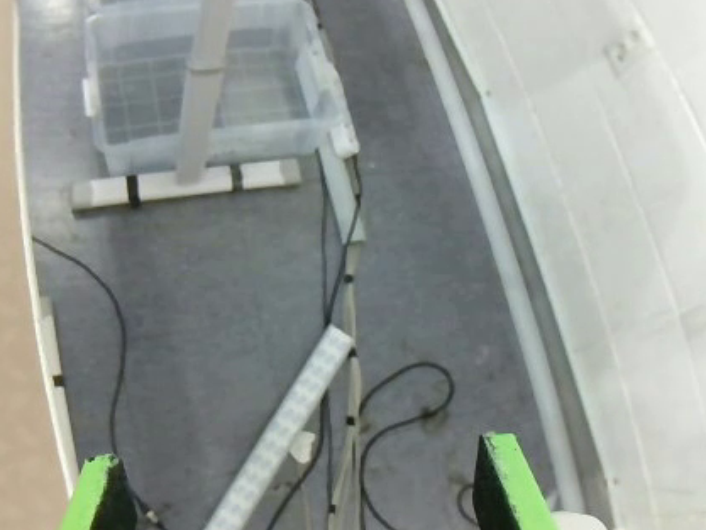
<question>What's the camera depth reading for the spot at pixel (x=227, y=165)?</question>
<answer>1.32 m.</answer>
<question>Please compute the straight-line distance between the spot at pixel (x=254, y=166) and the spot at pixel (x=600, y=44).</question>
<answer>0.78 m.</answer>
<question>Let me know the depth of the spot at pixel (x=254, y=166).</question>
<answer>1.34 m.</answer>
<question>Where along the depth axis is the spot at pixel (x=271, y=469), counting from the camera?</question>
<answer>1.12 m.</answer>
<question>What's the distance from my viewpoint to the spot at pixel (x=442, y=381)?</question>
<answer>1.32 m.</answer>
<question>What's the camera depth reading for the spot at pixel (x=320, y=344)?</question>
<answer>1.24 m.</answer>
<question>Depth reading at the spot at pixel (x=600, y=44)?</question>
<answer>1.13 m.</answer>
<question>Find the depth of the spot at pixel (x=63, y=378).</question>
<answer>1.09 m.</answer>
